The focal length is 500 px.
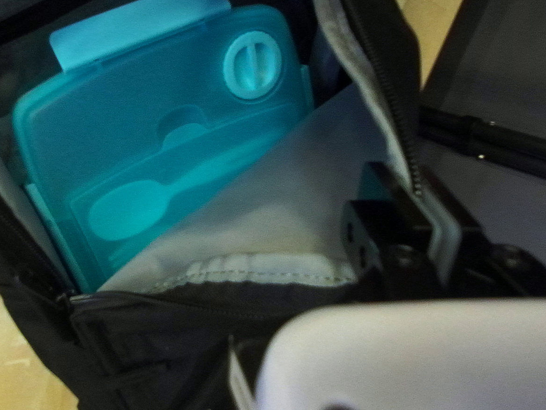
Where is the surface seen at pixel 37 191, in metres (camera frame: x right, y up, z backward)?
(-0.137, 0.008, -0.272)

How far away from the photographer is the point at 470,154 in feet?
2.21

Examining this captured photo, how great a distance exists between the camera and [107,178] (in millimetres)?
288

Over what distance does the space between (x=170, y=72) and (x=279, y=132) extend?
8.9 centimetres

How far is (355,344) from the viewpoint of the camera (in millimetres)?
76

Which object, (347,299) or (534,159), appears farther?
(534,159)

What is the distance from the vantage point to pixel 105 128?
0.28m

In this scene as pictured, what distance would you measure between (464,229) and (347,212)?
35mm

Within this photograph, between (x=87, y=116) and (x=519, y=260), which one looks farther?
(x=87, y=116)

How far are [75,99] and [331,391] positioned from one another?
0.792 feet

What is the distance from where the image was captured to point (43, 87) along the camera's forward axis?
0.835 feet

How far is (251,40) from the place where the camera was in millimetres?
303

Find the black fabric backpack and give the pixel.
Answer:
(135,341)

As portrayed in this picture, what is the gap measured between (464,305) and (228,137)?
0.25 meters

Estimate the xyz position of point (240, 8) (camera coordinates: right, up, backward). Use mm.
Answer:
(-20, 120, -296)

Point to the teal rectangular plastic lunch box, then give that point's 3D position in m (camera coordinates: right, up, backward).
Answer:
(82,140), at (-0.111, 0.038, -0.273)

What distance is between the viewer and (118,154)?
0.942 ft

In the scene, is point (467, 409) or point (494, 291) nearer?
point (467, 409)

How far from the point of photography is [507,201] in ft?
2.11
